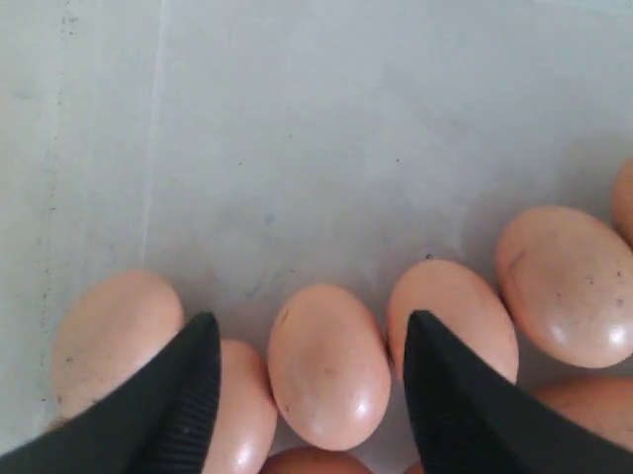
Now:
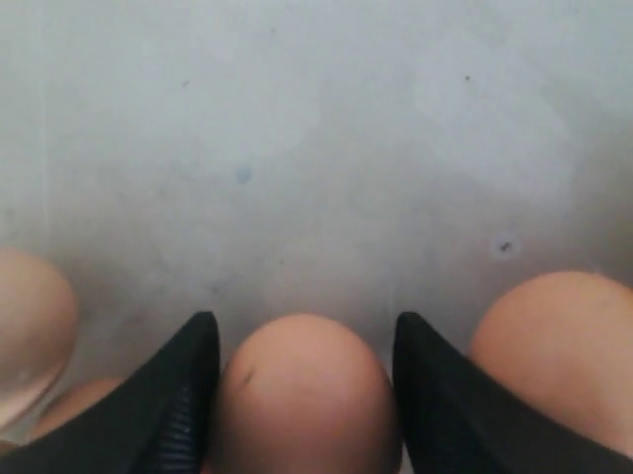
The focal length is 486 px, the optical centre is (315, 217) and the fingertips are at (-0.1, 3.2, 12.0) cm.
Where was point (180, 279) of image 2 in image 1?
[226, 288]
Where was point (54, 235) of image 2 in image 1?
[146, 260]
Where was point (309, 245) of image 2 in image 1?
[310, 259]
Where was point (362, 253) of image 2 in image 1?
[342, 261]
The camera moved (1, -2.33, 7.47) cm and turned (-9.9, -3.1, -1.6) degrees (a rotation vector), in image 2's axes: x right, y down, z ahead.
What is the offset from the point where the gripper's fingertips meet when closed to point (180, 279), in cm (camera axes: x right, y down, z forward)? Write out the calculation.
Same point in image 1: (226, 288)
Lens distortion: small
Without the rotation = (226, 288) rotated by (9.9, 3.1, 1.6) degrees = (253, 201)
Disparity in y = 201 - 279 = -78 px
Pixels from centre = 201 - 217 = -16 px
Depth = (focal length * move down - pixels from centre * move ahead) / disparity = (486 * (-2.33) - (-16) * 7.47) / (-78) = (-1132.38 - (-119.52)) / (-78) = -1012.86 / (-78) = 13.0 cm
Right of the camera = (x - centre x) * depth / focal length = (180 - 315) * 13.0 / 486 = -3.6 cm
Down from the camera = (y - centre y) * depth / focal length = (279 - 217) * 13.0 / 486 = 1.7 cm
From the fingertips = (right, down, depth) - fingertips = (-3.6, 1.7, 13.0) - (-0.1, 3.2, 12.0) = (-3.5, -1.5, 1.0) cm
Would closing now pinch that exact spot? maybe
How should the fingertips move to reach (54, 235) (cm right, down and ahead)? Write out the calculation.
Same point in image 1: (146, 260)
Lens distortion: small
Without the rotation = (146, 260) rotated by (9.9, 3.1, 1.6) degrees = (175, 171)
Disparity in x = 175 - 54 = 121 px
Pixels from centre = 175 - 315 = -140 px
Depth = (focal length * move right - pixels from centre * move ahead) / disparity = (486 * 1 - (-140) * 7.47) / 121 = (486 - (-1045.8)) / 121 = 1531.8 / 121 = 12.7 cm
Right of the camera = (x - centre x) * depth / focal length = (54 - 315) * 12.7 / 486 = -6.8 cm
Down from the camera = (y - centre y) * depth / focal length = (235 - 217) * 12.7 / 486 = 0.5 cm
From the fingertips = (right, down, depth) - fingertips = (-6.8, 0.5, 12.7) - (-0.1, 3.2, 12.0) = (-6.7, -2.7, 0.7) cm
Would closing now pinch that exact spot? no
